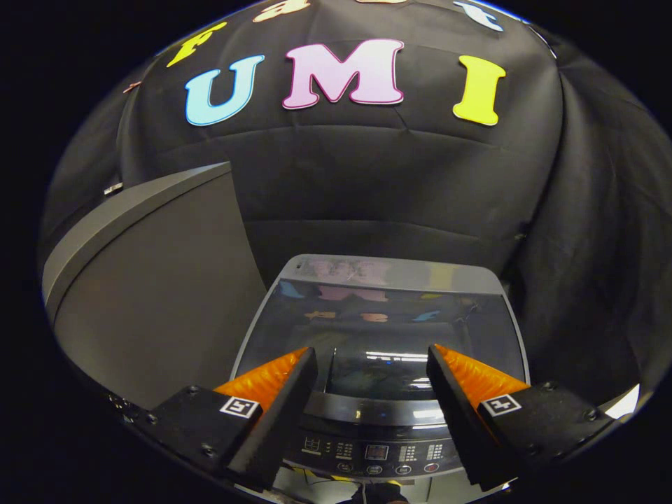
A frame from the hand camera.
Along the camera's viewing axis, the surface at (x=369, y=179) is 62.3 cm out.
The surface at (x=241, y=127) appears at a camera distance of 57.4 cm.
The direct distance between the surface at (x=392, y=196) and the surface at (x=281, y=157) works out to 36.8 cm.
